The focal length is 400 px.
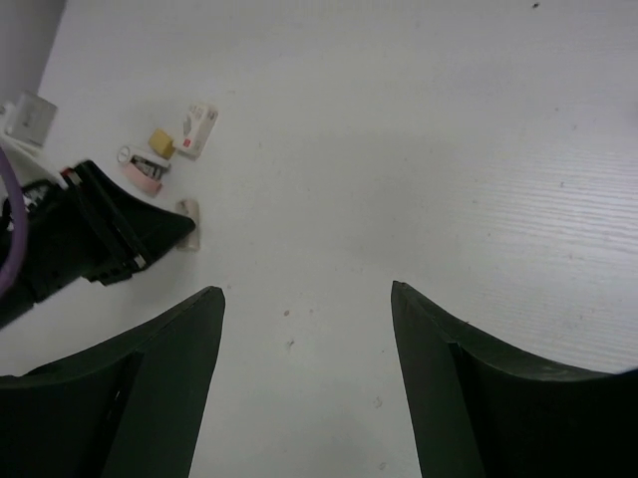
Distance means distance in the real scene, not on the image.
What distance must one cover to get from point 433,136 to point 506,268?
4.82 inches

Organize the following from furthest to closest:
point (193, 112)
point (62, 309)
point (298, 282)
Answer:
point (62, 309) → point (193, 112) → point (298, 282)

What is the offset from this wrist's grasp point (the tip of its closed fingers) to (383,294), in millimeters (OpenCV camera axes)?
(56, 23, 172)

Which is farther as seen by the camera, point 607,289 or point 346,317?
point 346,317

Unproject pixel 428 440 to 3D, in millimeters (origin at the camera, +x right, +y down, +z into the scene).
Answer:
(28, 51, 101)

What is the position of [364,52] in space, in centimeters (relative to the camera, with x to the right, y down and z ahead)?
(4.1, -18.0, 37.2)

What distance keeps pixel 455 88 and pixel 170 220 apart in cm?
28.4

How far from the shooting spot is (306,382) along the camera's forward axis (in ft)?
1.098

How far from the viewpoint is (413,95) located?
13.51 inches

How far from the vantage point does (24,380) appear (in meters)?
0.063

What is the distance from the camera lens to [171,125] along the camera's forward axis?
0.465 metres

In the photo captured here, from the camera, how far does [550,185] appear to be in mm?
284

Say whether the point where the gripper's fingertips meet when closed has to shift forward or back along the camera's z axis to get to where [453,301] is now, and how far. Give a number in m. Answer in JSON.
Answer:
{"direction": "forward", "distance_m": 0.149}

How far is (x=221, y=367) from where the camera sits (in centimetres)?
37.3

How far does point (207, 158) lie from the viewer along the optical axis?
1.412 feet

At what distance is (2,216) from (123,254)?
8.1 cm

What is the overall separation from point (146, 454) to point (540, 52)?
0.361 m

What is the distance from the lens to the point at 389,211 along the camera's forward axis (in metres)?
0.333

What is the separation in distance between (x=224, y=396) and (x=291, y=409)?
0.233 ft

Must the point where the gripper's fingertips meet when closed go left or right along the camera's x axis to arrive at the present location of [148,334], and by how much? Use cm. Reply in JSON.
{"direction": "left", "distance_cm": 3.7}

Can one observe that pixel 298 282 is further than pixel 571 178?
Yes

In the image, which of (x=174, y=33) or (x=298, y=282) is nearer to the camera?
(x=298, y=282)

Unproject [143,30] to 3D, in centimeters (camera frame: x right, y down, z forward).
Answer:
(-24.0, -28.5, 52.5)

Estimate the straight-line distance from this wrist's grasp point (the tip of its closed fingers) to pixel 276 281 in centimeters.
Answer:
22.0

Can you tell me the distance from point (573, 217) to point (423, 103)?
0.150 m

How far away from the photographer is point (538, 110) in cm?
29.8

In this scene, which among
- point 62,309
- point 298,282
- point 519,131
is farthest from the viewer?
point 62,309
